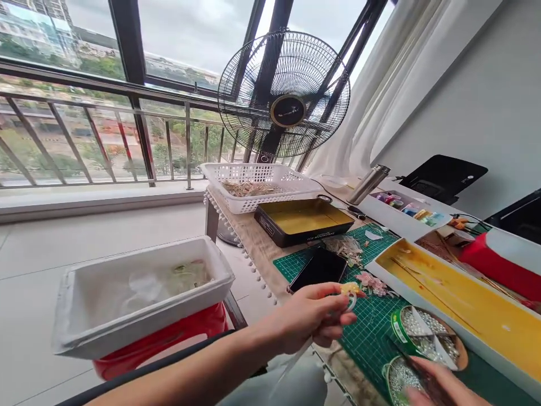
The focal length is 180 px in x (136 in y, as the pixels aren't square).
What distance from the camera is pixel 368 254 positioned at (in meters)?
0.470

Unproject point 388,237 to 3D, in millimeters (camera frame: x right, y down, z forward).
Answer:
(381, 148, 563)

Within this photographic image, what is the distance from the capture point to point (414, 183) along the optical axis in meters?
1.960

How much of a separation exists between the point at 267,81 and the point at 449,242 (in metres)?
1.700

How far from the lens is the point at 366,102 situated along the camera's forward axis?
1645 millimetres

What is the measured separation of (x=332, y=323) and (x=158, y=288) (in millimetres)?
392

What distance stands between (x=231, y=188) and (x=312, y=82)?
154.5cm

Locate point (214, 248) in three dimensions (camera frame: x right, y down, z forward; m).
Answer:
(-0.156, 0.169, 0.494)

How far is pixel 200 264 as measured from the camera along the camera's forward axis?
0.584 metres

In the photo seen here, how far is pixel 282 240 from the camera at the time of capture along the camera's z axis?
40.0 centimetres

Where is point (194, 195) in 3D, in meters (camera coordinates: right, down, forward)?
(-0.517, -0.064, 1.226)

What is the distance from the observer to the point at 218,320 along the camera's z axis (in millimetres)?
577

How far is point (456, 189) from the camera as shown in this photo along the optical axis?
5.621 ft

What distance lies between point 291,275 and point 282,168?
0.526 m

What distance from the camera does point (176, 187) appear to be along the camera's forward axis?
153.1 centimetres

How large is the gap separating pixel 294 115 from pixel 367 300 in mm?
1125

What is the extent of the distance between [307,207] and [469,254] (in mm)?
544

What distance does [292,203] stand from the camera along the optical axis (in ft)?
2.062
